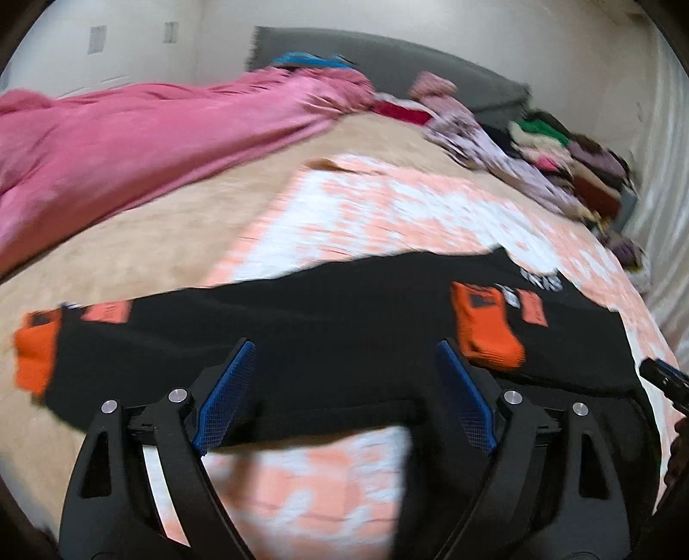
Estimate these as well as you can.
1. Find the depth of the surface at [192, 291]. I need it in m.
0.197
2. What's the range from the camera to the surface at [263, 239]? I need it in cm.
27.6
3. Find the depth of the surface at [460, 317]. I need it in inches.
8.6
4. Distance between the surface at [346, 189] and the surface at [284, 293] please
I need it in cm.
25.4
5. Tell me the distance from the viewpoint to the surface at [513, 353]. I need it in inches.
7.1
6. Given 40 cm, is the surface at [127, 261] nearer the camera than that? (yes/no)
yes
